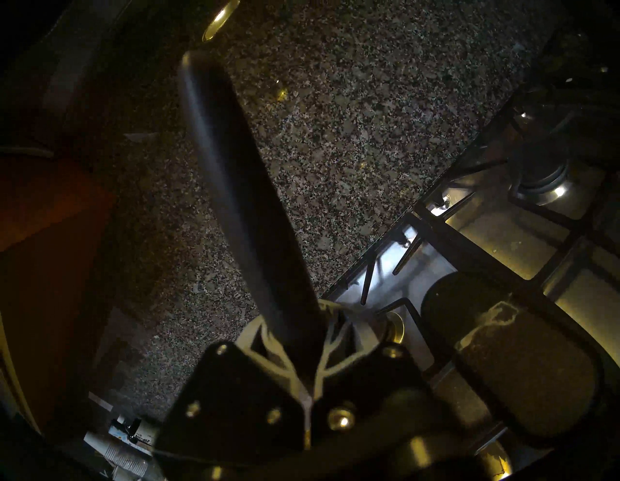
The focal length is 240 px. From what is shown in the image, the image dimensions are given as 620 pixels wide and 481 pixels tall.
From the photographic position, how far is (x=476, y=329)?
76 mm

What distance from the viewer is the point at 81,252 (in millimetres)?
399

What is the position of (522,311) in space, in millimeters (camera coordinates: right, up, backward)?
(72, -24, -66)

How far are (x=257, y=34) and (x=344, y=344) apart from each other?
445 mm

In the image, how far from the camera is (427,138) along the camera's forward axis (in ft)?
1.283

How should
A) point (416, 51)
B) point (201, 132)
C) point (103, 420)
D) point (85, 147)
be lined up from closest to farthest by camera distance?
1. point (201, 132)
2. point (416, 51)
3. point (85, 147)
4. point (103, 420)

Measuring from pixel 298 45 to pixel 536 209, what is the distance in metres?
0.390

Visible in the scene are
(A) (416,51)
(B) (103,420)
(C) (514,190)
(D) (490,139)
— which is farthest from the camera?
(B) (103,420)

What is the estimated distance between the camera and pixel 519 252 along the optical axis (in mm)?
202

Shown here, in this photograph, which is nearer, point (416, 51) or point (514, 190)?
point (514, 190)

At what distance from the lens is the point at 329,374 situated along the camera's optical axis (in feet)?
0.227

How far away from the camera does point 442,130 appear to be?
1.264ft

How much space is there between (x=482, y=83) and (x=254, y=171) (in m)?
0.504

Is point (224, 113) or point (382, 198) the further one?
point (382, 198)

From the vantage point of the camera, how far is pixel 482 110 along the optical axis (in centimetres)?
36.9

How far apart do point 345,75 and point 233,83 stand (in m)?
0.183

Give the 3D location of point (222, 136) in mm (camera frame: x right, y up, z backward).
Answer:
(-26, 32, -71)

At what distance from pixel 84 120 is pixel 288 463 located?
1.939 ft

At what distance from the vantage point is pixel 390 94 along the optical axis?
36.5 cm

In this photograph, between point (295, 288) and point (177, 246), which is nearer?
point (295, 288)

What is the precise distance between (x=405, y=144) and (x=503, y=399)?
0.417 metres

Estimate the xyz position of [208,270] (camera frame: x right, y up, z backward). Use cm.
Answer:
(-20.4, -6.6, -48.4)

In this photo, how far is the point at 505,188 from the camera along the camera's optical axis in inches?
9.84
